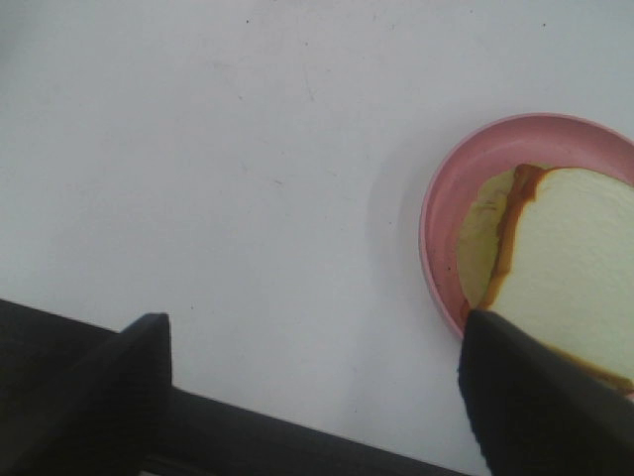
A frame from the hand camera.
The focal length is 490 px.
Which way is the round pink plate at pixel (436, 197), left or right of the gripper jaws? -> right
How far across, left or right, is the sandwich at pixel (565, 268) from the jaws? (in millimeters) -> 165mm right
How far in the gripper's pointing direction does the sandwich at pixel (565, 268) lie beyond the fingertips? (in millimeters) -> 187mm
